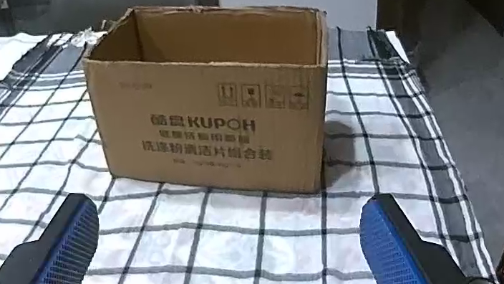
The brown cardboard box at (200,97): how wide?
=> Approximately 8.9 inches.
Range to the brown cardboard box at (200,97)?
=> 15.9 inches or so.
